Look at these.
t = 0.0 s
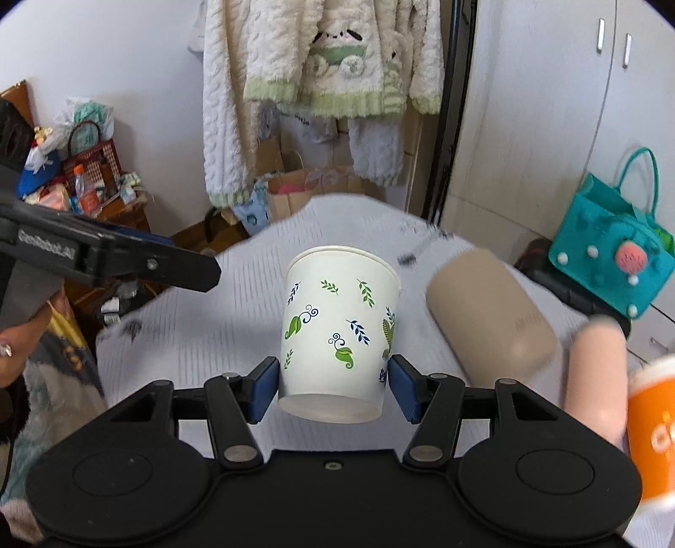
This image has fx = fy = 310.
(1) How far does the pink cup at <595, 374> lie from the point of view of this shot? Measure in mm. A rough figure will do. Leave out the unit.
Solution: 179
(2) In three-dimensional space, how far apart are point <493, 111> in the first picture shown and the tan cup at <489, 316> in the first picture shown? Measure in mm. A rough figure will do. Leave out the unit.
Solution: 716
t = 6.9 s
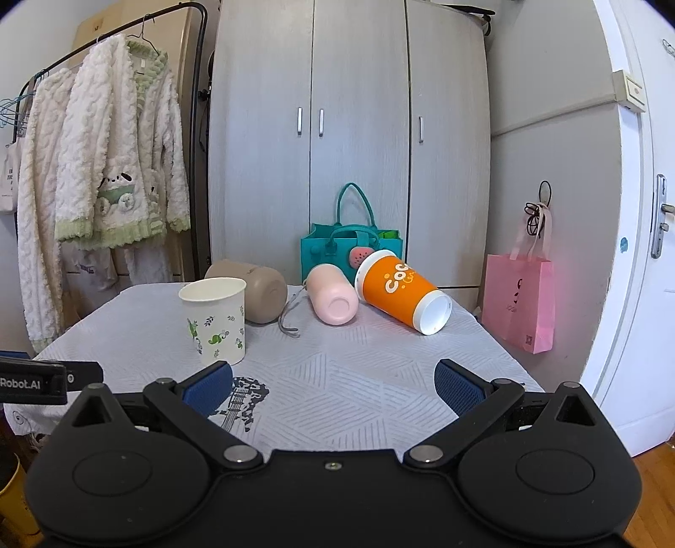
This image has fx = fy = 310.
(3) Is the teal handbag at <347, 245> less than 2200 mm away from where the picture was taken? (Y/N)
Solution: Y.
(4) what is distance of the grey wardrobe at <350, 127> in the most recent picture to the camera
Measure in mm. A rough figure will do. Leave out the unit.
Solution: 982
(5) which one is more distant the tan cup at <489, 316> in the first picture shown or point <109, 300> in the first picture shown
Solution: point <109, 300> in the first picture shown
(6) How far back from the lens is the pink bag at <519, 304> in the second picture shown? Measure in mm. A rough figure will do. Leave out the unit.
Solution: 835
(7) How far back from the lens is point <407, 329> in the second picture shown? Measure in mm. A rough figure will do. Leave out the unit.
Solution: 421
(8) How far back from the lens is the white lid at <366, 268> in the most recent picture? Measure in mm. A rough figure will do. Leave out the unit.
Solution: 469
